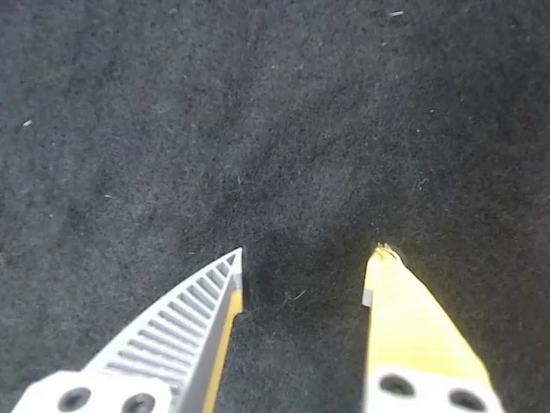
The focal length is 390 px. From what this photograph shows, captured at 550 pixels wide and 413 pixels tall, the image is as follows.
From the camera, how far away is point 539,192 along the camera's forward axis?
0.13 meters

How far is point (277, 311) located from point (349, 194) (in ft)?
0.15

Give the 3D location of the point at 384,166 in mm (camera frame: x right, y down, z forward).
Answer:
(39, -12, 128)

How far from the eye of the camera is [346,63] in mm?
125

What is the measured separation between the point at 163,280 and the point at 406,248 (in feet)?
0.27

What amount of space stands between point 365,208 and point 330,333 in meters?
0.04

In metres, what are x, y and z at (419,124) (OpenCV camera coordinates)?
(0.050, -0.025, 0.126)

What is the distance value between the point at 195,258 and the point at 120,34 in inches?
3.03

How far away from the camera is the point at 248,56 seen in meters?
0.13

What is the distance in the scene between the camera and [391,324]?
9.6cm

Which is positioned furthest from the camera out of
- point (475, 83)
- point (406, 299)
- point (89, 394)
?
point (475, 83)

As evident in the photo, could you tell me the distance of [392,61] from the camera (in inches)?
4.90

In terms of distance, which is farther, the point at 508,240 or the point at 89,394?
the point at 508,240

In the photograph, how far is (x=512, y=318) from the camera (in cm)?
13.4

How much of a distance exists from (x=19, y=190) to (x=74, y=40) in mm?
53

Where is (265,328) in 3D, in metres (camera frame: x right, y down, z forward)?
(0.000, 0.044, 0.136)

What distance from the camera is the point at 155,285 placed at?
136 mm

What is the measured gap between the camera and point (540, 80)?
0.12m

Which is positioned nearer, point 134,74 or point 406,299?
point 406,299

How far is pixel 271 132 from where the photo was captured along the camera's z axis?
128mm

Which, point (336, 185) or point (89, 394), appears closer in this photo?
point (89, 394)

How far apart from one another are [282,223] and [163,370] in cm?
6.4

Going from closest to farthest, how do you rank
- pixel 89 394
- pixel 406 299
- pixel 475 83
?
1. pixel 89 394
2. pixel 406 299
3. pixel 475 83
